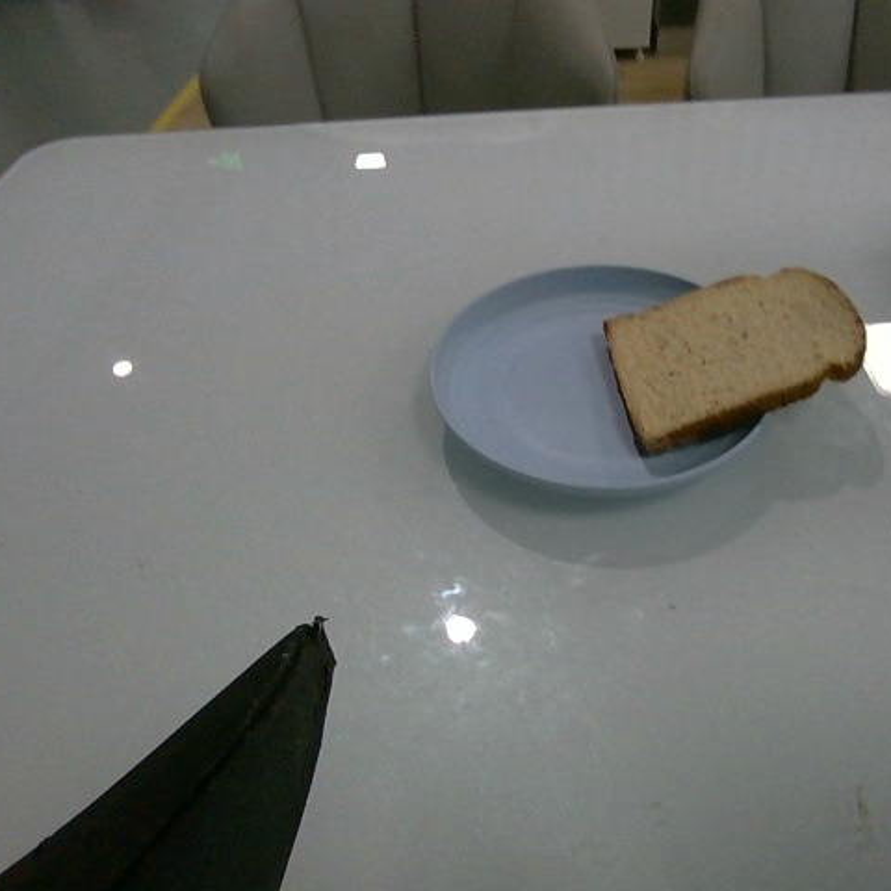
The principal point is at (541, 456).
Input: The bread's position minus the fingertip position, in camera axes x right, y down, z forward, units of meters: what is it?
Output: (0.098, -0.081, 0.303)
